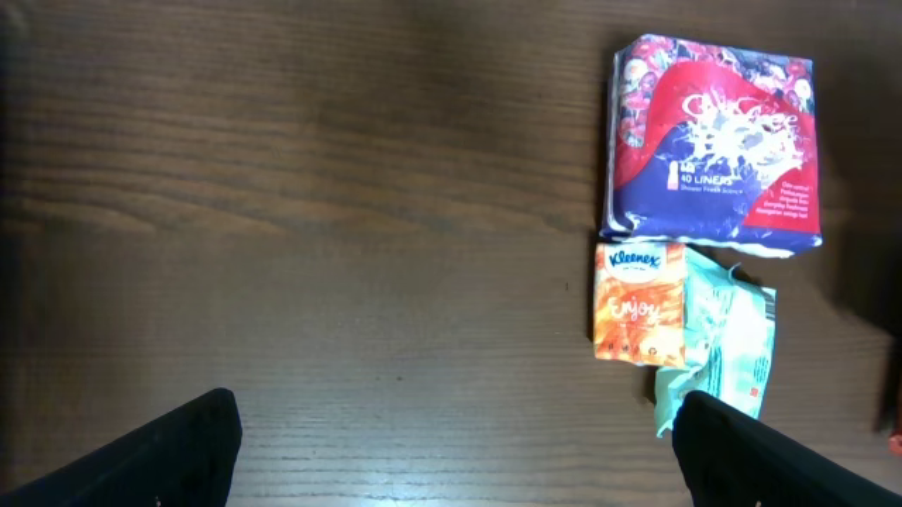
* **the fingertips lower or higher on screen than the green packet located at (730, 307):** lower
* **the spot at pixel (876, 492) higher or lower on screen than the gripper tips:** lower
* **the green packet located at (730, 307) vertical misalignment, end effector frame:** down 0.08 m
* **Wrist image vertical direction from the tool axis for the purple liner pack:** up
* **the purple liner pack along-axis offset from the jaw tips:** 0.20 m
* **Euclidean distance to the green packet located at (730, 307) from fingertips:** 0.26 m
